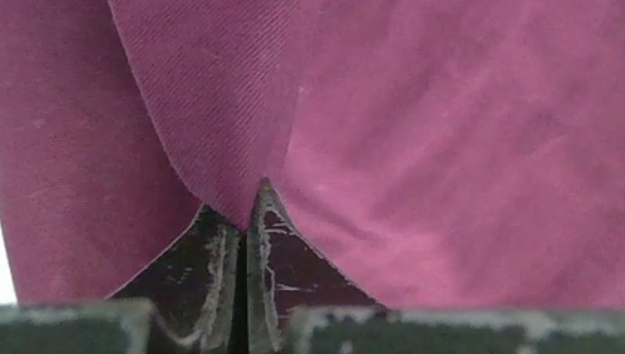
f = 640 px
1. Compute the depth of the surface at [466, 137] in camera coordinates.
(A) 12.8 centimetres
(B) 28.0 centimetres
B
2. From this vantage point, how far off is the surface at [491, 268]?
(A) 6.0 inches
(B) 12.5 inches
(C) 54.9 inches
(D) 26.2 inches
B
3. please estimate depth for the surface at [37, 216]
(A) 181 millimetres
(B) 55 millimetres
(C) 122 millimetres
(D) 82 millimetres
A
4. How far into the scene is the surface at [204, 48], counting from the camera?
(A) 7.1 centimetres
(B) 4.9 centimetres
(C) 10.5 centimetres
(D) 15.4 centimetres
D
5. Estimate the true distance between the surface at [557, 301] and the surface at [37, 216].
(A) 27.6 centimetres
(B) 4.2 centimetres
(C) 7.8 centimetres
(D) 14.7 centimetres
A
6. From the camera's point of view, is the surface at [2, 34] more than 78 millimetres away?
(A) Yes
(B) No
A
